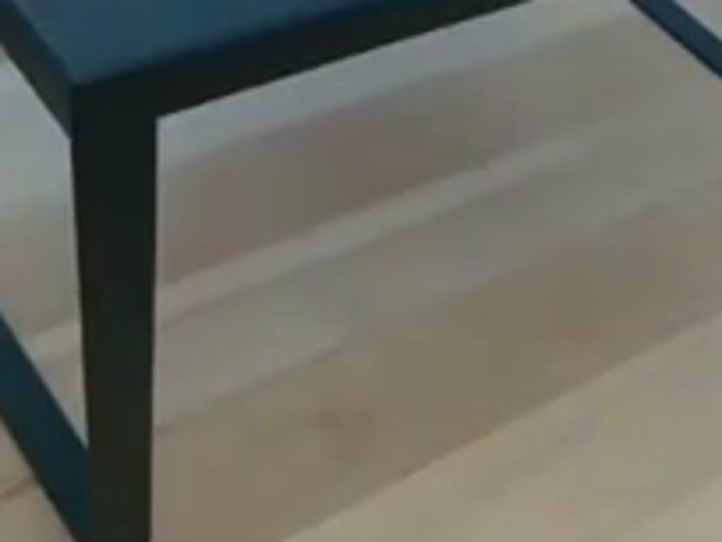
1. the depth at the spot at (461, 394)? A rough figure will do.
34 centimetres.
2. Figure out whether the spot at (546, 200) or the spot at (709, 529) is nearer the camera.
The spot at (709, 529).
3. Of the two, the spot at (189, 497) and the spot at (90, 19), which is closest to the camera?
The spot at (90, 19).
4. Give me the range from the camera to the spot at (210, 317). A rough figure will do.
35 centimetres.
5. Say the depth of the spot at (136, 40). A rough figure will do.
18 centimetres.
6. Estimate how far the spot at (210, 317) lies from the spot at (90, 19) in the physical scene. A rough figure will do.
17 centimetres.
